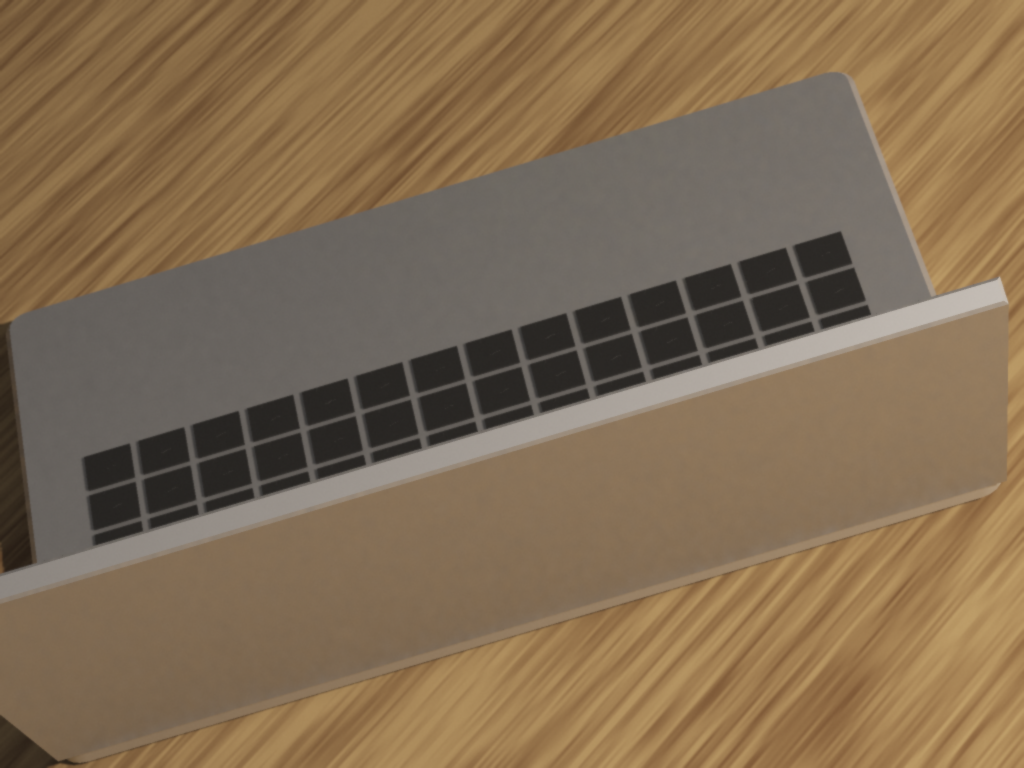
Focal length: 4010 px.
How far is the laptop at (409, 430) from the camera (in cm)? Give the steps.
Real span ≈ 30.7 cm
Opposite edges: (30, 543), (929, 277)
Span in pixels = √((929 - 30)² + (543 - 277)²) = 938 px
Depth = focal length × real span / span in pixels = 4010 × 30.7 / 938 = 131.2 cm
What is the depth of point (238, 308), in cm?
137.4
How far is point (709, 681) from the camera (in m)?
1.219
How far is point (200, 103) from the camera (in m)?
1.479
